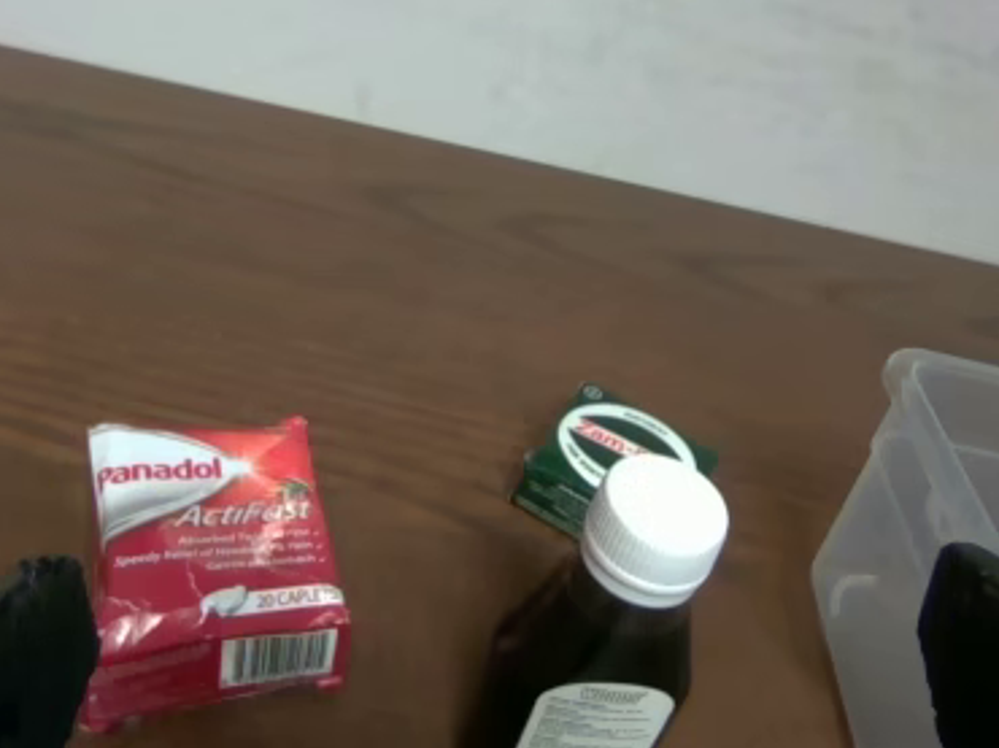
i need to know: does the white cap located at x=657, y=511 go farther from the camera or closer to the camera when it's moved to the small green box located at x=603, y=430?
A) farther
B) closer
A
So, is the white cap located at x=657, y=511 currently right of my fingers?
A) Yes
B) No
A
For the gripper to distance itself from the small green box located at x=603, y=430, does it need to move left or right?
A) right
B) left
B
